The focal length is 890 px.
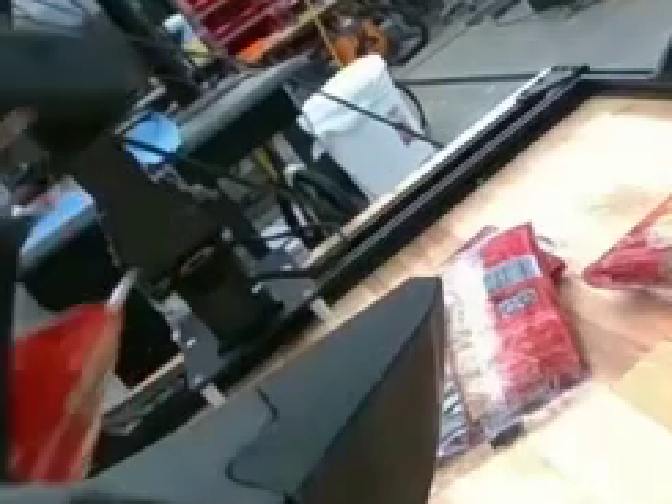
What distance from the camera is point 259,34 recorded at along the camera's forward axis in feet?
15.634

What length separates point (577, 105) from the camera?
855 millimetres

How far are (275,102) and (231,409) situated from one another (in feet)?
3.866

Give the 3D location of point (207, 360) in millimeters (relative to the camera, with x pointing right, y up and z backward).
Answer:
(-104, -90, -808)

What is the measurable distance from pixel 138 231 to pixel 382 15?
4286mm

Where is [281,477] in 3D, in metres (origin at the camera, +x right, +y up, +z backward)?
(-0.003, -0.015, -0.064)

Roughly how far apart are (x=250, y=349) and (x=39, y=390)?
1.676 ft

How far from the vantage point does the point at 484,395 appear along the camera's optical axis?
0.439 meters

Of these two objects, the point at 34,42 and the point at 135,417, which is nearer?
the point at 34,42

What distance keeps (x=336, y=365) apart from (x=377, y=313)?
0.044 feet

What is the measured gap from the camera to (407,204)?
895 millimetres

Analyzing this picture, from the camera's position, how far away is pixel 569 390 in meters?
0.407

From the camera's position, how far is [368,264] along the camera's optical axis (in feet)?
2.792

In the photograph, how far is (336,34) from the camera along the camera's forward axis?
481.6 cm

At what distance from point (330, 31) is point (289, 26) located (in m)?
0.218

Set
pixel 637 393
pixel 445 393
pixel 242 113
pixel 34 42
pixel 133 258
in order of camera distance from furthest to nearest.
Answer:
pixel 242 113
pixel 133 258
pixel 445 393
pixel 637 393
pixel 34 42

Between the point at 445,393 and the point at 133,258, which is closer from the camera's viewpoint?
the point at 445,393

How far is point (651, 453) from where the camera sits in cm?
34.0

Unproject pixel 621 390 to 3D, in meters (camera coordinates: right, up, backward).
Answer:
(0.126, -0.062, -0.384)

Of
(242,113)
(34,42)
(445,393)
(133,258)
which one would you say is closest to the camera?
(34,42)

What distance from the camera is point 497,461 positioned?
15.83 inches

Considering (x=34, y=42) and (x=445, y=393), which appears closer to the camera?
(x=34, y=42)
